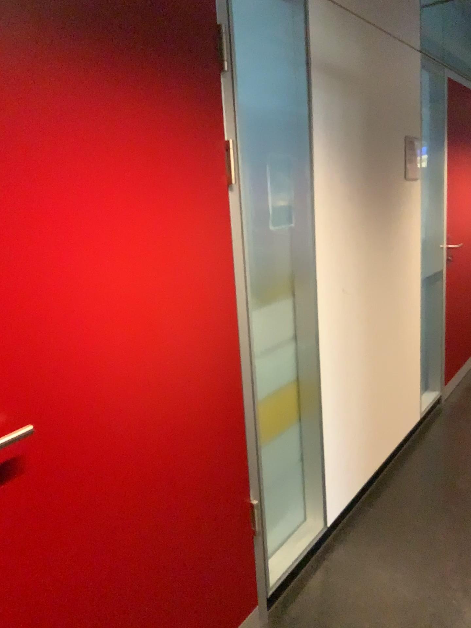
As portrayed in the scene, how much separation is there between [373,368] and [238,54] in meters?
1.56

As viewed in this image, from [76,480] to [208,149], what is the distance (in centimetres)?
91

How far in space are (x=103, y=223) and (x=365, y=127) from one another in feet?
5.10

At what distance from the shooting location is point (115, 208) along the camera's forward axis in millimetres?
1201

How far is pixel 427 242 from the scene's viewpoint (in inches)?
133

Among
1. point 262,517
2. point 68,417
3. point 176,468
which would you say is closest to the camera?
point 68,417

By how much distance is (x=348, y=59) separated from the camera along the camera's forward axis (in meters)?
2.14

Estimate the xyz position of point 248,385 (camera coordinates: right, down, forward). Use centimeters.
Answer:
(4, 25, 170)

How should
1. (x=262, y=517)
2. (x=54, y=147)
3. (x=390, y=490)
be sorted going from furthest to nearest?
(x=390, y=490) > (x=262, y=517) > (x=54, y=147)

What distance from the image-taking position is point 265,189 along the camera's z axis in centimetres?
199

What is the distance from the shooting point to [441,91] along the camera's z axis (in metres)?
3.21

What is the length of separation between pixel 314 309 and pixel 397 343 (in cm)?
102

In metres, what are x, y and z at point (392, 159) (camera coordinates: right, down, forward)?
(0.78, -0.73, 2.59)

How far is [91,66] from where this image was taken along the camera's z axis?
1114 mm

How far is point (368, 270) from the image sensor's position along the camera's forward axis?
2.44m

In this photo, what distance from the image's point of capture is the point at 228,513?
1.65 meters

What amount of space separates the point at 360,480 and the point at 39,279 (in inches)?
78.0

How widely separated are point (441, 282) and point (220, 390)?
2.38 meters

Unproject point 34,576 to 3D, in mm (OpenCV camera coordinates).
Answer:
(-411, 554, 1083)

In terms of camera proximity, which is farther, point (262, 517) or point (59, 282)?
point (262, 517)

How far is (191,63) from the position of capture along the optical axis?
1369 millimetres

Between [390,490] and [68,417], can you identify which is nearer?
[68,417]

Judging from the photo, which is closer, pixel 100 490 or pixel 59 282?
pixel 59 282
